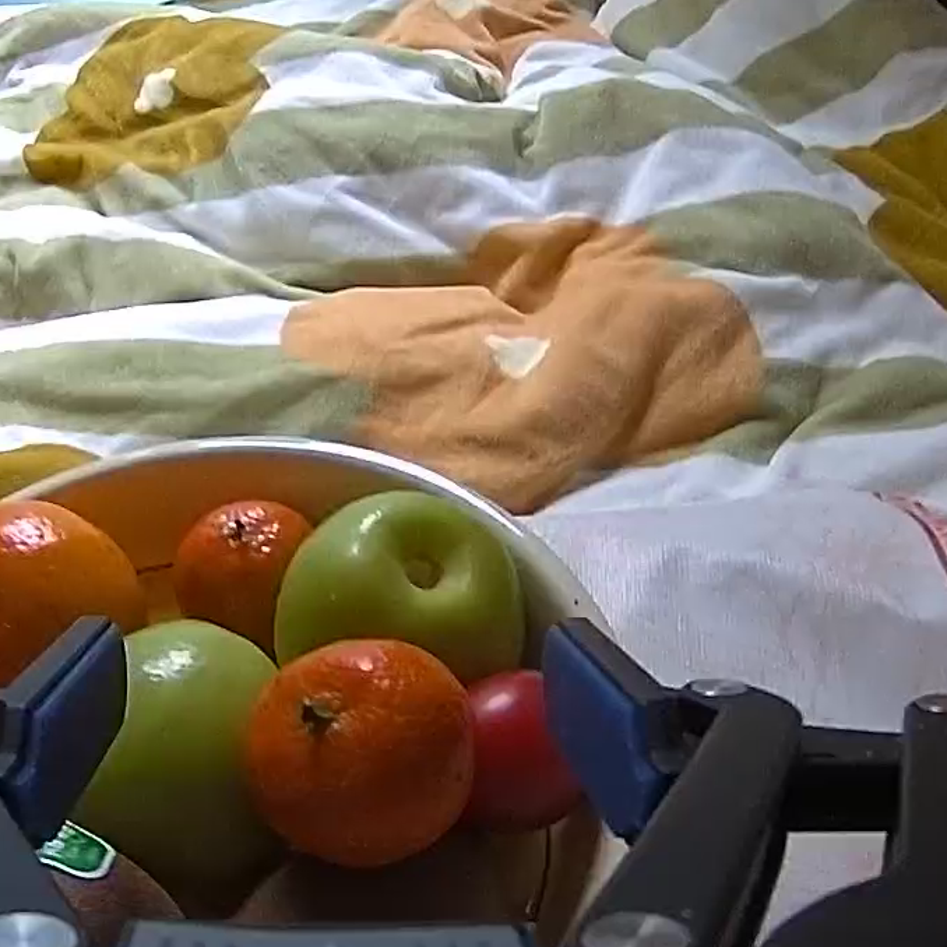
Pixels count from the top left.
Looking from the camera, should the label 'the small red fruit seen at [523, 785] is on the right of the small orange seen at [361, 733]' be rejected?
no

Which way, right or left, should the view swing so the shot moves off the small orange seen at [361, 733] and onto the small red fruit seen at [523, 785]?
right

